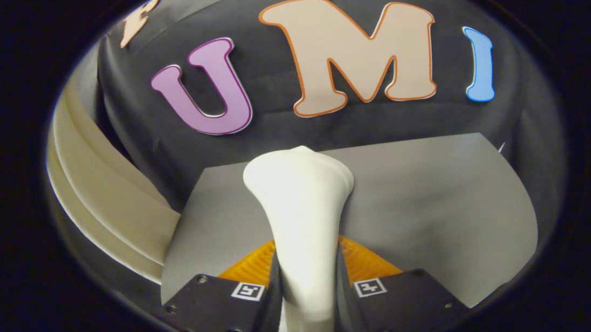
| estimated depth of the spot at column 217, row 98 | 33.9 centimetres |
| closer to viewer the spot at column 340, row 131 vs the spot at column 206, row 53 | The spot at column 206, row 53 |
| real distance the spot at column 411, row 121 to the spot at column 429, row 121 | 5.3 centimetres |
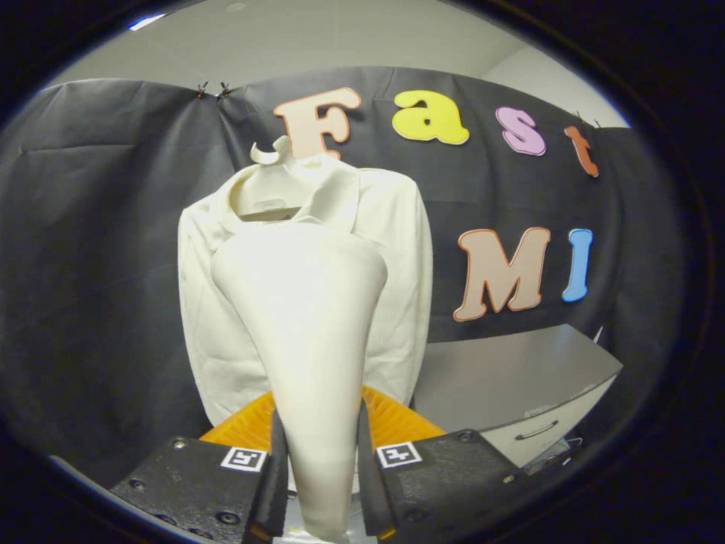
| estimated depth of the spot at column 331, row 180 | 29.5 centimetres |
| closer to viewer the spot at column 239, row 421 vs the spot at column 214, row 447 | The spot at column 214, row 447 |
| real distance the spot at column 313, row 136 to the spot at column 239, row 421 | 75.9 centimetres |
